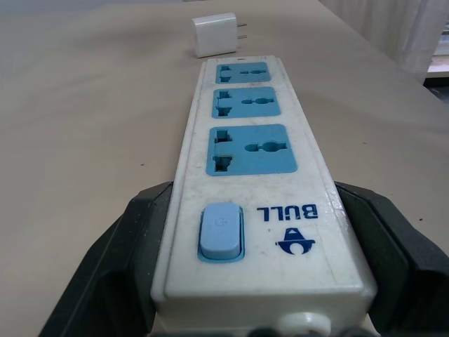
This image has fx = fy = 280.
If pixels are streamed from the bottom row upward, does the power strip arrive after the white charger?
Answer:
No.
Moving at the same steady speed straight from the camera, which could the gripper reach last, the white charger or the power strip?
Answer:
The white charger.
In a camera frame with z pointing forward, is the z-offset from the white charger to the power strip positive or negative?
Answer:
Negative.
